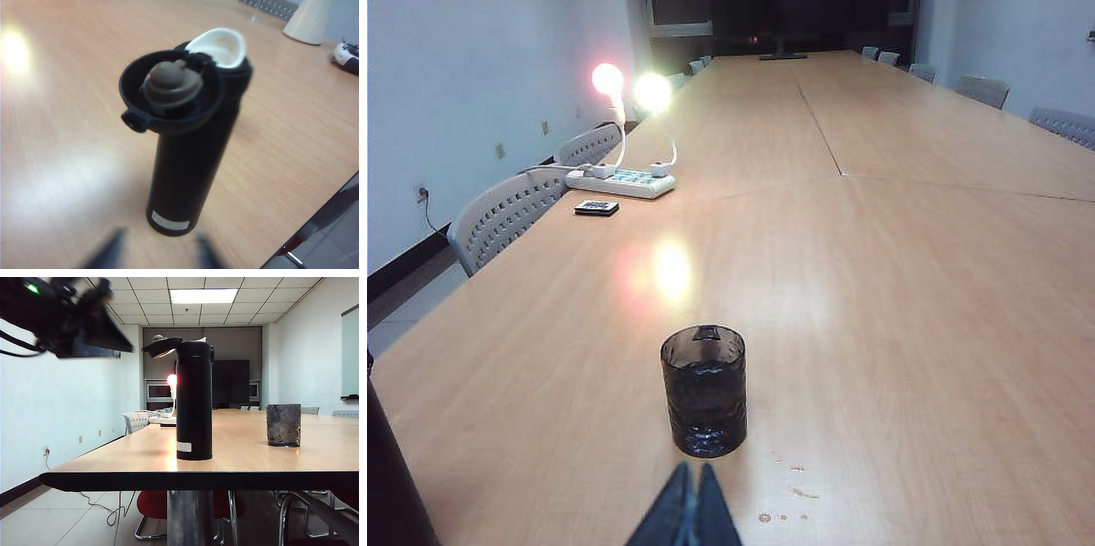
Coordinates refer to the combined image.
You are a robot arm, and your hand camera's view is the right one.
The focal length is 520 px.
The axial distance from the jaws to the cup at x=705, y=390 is 263 mm.
